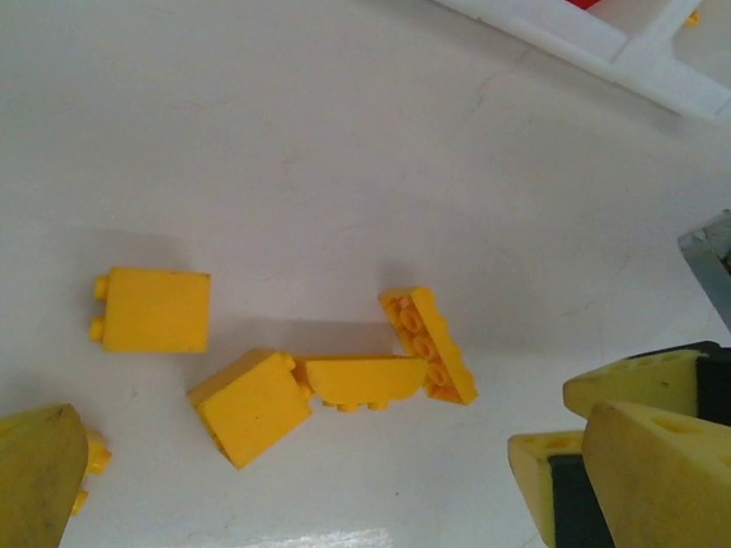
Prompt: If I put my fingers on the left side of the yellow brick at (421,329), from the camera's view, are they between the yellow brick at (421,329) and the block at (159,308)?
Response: yes

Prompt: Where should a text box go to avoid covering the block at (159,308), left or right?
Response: right

